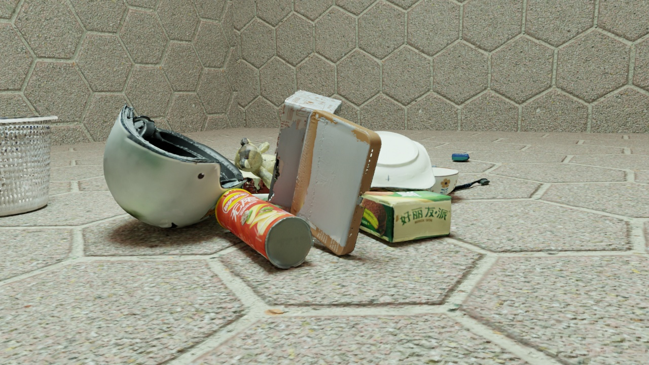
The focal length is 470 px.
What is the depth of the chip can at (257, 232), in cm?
67.9
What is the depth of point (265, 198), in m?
0.827
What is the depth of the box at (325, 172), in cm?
71.0
